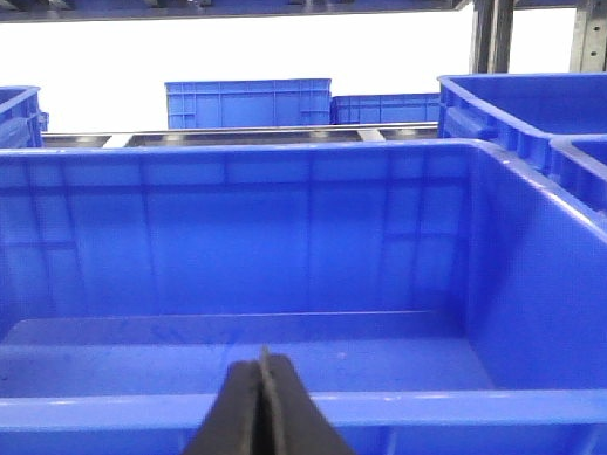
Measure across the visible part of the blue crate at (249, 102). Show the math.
Actual size: about 41.8 cm
Edges: (168, 105), (330, 101)
Size in pixels = sqrt((330 - 168)^2 + (105 - 101)^2) = 162 px
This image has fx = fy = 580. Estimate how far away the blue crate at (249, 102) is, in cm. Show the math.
Distance from the camera = focal length * actual size / size in pixels = 580 * 41.8 / 162 = 149.7 cm
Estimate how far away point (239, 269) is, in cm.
51.3
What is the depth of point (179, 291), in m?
0.522
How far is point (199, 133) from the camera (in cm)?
114.3
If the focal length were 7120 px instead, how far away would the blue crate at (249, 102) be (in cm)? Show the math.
Distance from the camera = focal length * actual size / size in pixels = 7120 * 41.8 / 162 = 1837.1 cm
